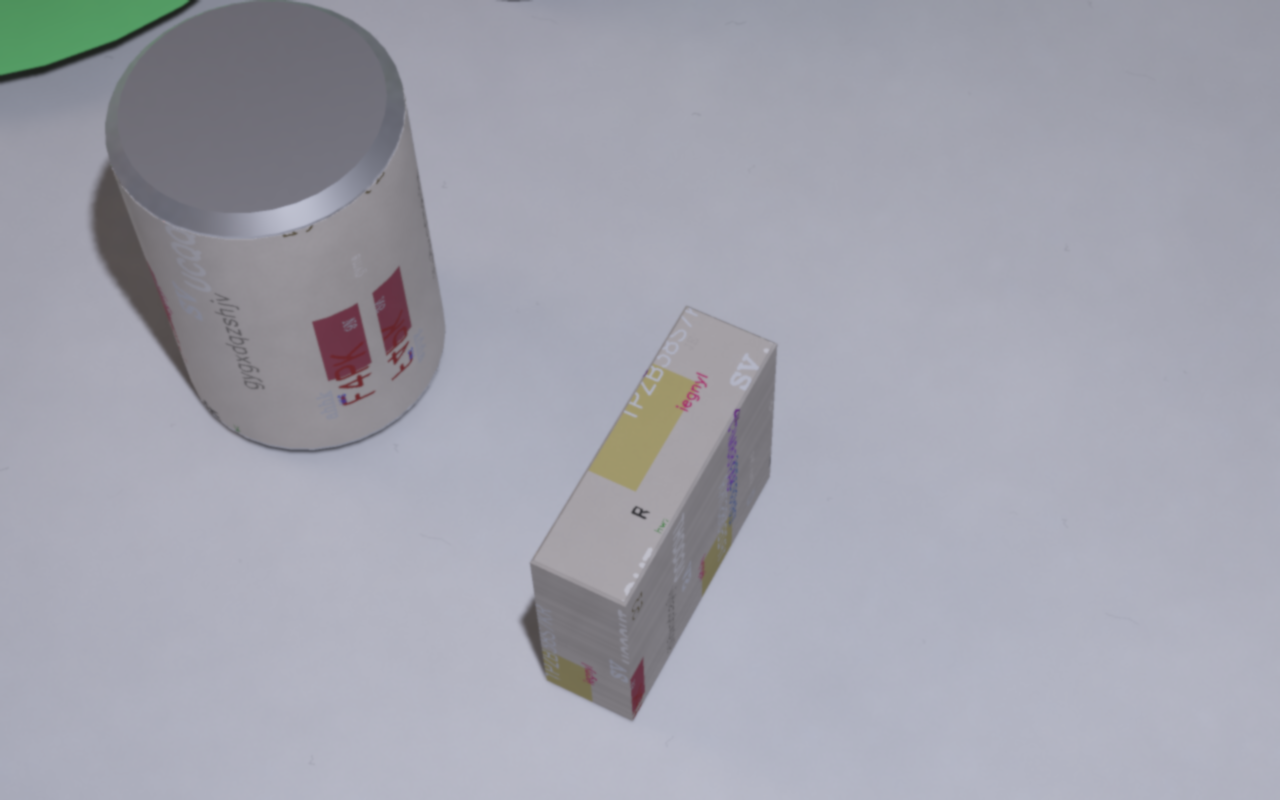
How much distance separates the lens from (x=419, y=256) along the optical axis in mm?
585

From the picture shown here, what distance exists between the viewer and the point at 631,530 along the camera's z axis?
1.731 ft

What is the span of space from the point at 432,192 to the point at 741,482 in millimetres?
149

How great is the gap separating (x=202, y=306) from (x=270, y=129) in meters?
0.051

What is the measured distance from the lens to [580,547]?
0.525 metres

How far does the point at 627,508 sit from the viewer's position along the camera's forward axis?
1.741 ft

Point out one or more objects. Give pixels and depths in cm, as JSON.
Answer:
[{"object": "can", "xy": [282, 219], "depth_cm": 52.9}]

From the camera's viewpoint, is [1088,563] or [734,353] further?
[1088,563]

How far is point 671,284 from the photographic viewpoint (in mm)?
647

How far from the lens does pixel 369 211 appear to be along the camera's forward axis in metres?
0.544

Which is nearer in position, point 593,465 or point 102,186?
point 593,465

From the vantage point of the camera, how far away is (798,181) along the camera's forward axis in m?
0.666

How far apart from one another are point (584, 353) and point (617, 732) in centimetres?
11.7

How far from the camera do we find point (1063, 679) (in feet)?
1.905

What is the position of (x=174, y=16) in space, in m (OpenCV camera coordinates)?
(-0.147, -0.121, 0.705)

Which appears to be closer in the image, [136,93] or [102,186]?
[136,93]

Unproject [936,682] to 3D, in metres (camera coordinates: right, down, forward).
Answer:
(0.077, 0.074, 0.581)

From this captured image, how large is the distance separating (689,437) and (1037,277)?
0.506 ft
